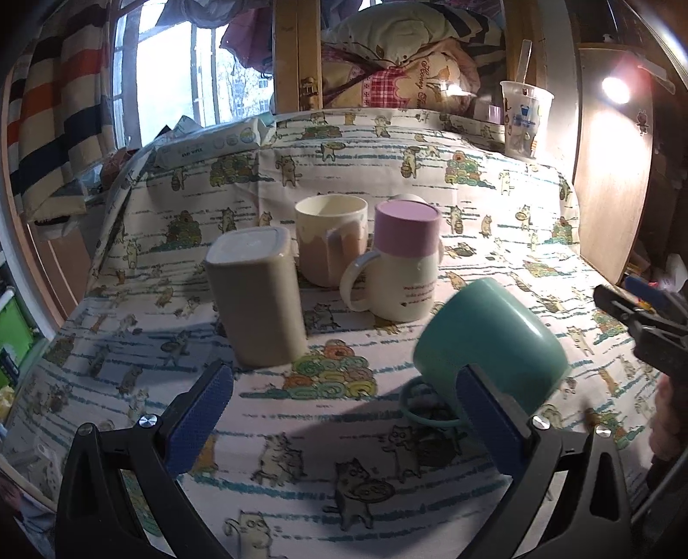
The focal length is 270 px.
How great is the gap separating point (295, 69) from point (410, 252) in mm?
479

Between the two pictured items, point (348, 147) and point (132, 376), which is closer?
point (132, 376)

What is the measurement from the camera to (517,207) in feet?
1.387

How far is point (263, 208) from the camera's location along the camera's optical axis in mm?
407

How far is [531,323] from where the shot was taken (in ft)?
0.425

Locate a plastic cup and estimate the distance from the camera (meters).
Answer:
(523,120), 0.343 meters

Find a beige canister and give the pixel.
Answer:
(258, 297)

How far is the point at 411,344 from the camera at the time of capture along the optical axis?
0.237 m

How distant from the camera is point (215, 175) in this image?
378 mm

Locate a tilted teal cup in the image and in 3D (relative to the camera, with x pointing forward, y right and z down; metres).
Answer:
[491,341], at (0.131, 0.084, 0.034)

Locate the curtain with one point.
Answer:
(46,99)

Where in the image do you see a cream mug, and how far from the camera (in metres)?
[402,267], 0.235 metres

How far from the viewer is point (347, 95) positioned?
1.571 feet

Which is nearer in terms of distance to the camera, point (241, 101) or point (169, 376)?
point (169, 376)

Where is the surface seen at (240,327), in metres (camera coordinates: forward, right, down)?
(0.193, -0.080, 0.037)

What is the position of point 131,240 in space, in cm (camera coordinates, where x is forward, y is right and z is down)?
(36.8, -38.8, -7.5)

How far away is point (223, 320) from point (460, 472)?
20.9cm

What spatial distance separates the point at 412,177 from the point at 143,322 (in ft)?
1.475

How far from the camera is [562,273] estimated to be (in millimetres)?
343

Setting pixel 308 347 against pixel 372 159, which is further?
pixel 372 159

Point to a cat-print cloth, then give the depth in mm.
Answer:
[387, 142], 400 mm

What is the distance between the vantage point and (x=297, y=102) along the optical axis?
45.8cm

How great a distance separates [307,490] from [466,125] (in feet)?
2.249
